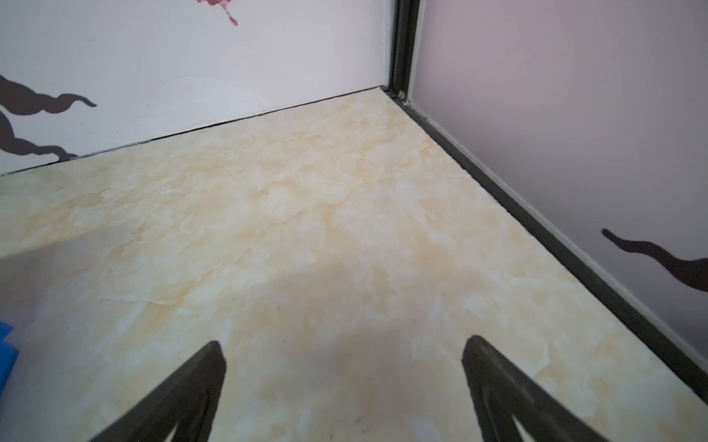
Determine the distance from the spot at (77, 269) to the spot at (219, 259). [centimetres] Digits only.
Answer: 13.5
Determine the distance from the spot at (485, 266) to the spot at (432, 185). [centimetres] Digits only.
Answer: 9.8
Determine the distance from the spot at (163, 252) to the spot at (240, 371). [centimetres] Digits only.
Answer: 14.0
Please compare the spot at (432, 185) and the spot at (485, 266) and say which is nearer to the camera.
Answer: spot at (485, 266)
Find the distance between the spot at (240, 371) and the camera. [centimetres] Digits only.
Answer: 17.2
